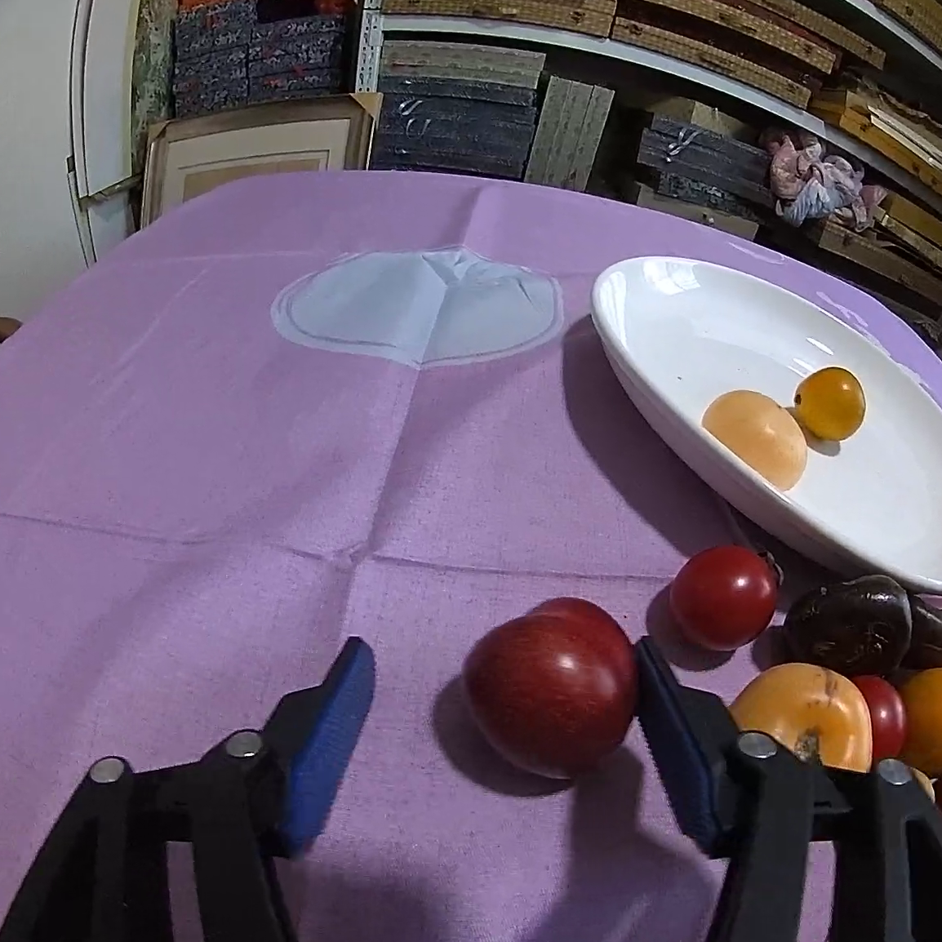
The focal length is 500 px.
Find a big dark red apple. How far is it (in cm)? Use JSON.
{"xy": [553, 695], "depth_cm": 9.5}
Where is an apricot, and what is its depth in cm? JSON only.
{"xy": [758, 439], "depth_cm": 16.4}
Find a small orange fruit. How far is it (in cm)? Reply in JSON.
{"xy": [832, 402], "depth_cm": 19.9}
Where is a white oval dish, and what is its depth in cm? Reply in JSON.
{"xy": [900, 483], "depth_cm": 21.5}
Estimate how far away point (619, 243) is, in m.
0.39
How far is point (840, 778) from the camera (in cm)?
6.6
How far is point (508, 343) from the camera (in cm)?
23.7
